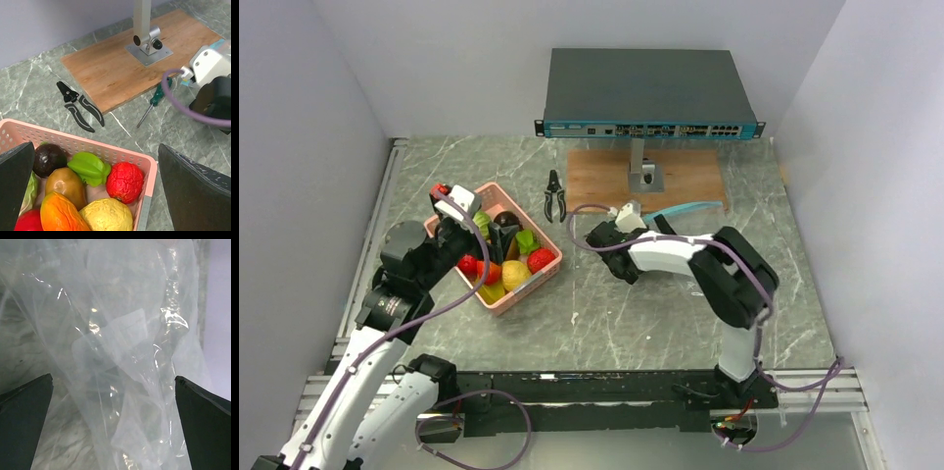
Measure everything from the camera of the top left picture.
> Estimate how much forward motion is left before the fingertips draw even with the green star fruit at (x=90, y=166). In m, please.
0.092 m
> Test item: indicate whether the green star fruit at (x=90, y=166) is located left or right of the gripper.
left
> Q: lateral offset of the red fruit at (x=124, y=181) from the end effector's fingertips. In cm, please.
3.9 cm to the right
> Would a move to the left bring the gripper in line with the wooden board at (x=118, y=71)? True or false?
false
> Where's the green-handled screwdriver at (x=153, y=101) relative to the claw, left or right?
right
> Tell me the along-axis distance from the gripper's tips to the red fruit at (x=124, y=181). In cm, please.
7.0 cm
